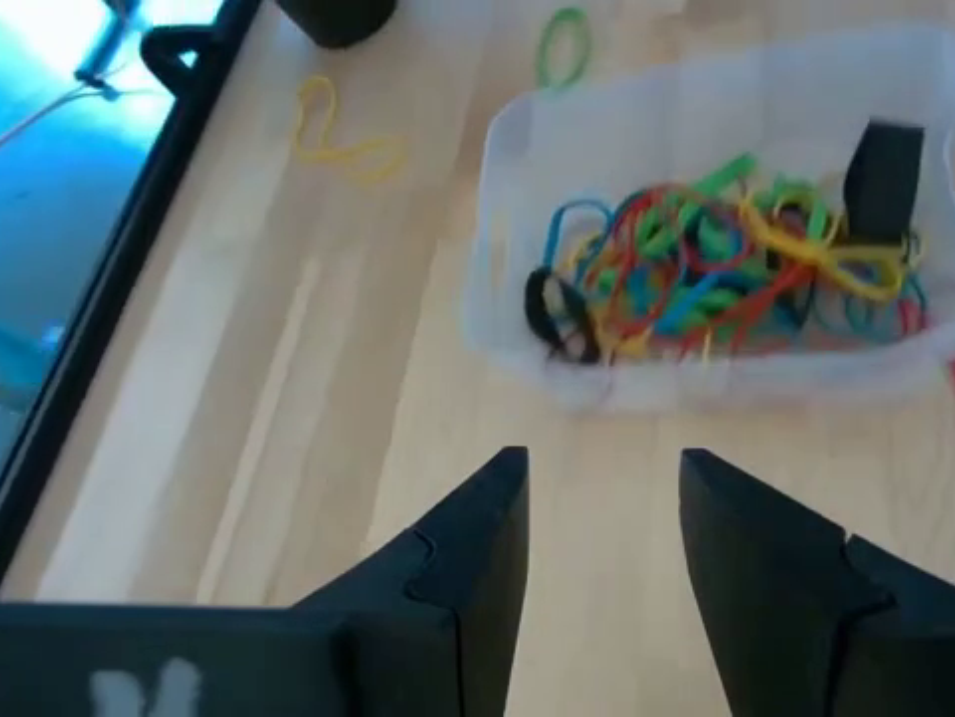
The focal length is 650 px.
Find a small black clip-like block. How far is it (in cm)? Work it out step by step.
Location: (880, 190)
Endpoints: (871, 243), (891, 121)
Apparent span = sqrt((891 - 871)**2 + (243 - 121)**2) = 124 px
True span ~ 5.3 cm
Distance = focal length * true span / apparent span = 650 * 5.3 / 124 = 27.8 cm
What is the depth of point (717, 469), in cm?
9.5
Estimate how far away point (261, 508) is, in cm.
34.7
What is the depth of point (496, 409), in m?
0.33
